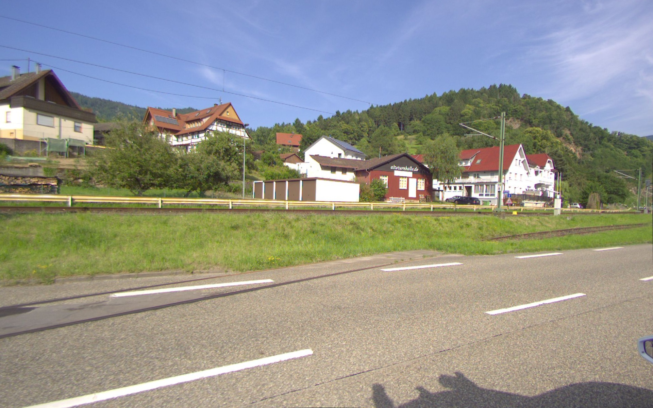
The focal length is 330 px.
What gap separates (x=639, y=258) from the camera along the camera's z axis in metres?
11.7

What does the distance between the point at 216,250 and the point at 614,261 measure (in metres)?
12.3

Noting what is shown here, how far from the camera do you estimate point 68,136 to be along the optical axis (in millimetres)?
38097

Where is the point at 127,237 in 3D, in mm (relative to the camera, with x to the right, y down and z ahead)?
(-5469, 805, 9065)

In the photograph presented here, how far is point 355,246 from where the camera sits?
455 inches

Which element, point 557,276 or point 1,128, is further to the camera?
point 1,128

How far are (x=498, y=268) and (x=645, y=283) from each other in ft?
9.73

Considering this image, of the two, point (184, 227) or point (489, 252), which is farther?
point (489, 252)

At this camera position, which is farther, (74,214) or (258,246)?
(74,214)

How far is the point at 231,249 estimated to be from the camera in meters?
9.43

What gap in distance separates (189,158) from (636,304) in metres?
33.1

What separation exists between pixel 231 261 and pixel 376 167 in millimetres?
46924

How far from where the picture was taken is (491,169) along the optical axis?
6493 cm

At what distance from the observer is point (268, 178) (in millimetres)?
50467

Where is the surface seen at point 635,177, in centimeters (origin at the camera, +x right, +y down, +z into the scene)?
(5223, -474, 5705)

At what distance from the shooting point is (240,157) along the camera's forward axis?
4574 cm

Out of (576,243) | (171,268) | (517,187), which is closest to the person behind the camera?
(171,268)

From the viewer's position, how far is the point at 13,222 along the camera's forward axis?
28.2 feet

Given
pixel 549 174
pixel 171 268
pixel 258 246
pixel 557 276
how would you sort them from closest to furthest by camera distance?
1. pixel 171 268
2. pixel 557 276
3. pixel 258 246
4. pixel 549 174

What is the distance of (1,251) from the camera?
22.5 ft

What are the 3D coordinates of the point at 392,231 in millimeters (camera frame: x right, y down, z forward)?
(2904, 1116, 15390)

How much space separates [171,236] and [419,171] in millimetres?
51645

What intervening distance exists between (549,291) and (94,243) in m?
10.2
